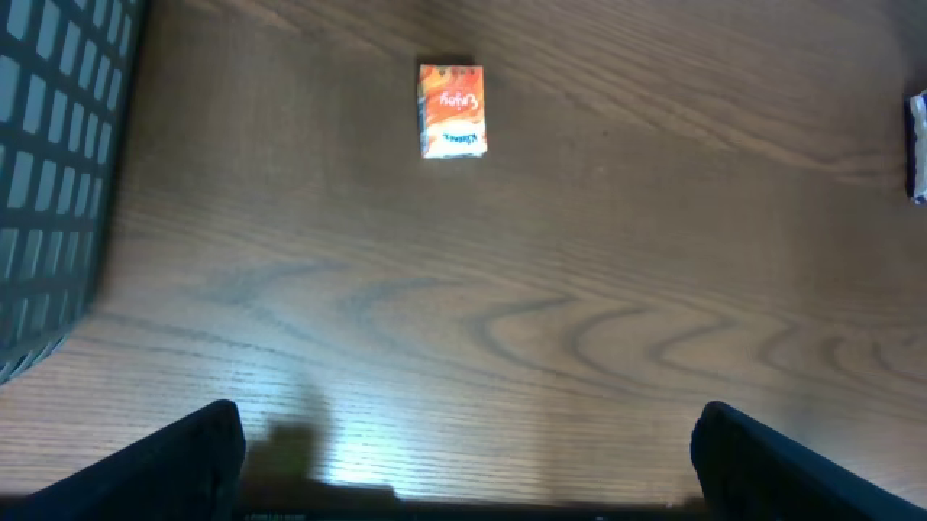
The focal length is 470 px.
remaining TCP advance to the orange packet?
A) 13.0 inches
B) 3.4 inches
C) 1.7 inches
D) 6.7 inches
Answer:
A)
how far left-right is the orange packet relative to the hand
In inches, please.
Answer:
left 0.4 inches
